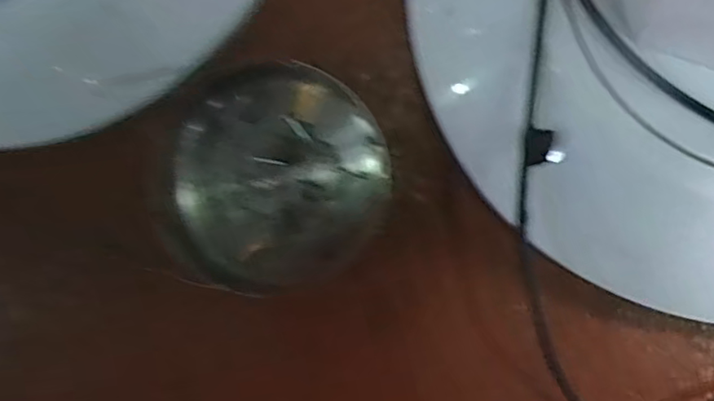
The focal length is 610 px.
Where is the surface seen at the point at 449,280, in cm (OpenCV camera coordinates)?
(5.0, 4.3, 32.5)

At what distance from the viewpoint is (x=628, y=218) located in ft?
0.92

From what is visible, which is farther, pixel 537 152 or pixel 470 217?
pixel 470 217

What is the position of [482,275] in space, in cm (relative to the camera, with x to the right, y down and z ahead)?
(6.8, 4.0, 32.8)

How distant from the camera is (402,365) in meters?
0.32

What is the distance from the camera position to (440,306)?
32.4 centimetres

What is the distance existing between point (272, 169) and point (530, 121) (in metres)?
0.14

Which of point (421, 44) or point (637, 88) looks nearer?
point (637, 88)

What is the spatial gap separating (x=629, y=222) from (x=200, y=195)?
0.21 m

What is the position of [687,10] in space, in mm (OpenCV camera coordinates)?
(145, -84, 267)

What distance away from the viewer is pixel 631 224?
28.1 centimetres

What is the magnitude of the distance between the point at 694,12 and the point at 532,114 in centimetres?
8.1

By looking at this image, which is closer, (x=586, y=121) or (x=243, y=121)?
(x=586, y=121)

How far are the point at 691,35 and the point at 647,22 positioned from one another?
0.02 meters

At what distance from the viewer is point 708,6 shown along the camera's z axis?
0.873ft

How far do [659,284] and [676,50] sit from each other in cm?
11.0

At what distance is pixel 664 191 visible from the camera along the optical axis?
27.4cm

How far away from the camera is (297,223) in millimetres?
332

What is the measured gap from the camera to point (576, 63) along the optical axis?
0.28 metres

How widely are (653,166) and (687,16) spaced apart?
0.07 m

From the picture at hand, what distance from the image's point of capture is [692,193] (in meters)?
0.27
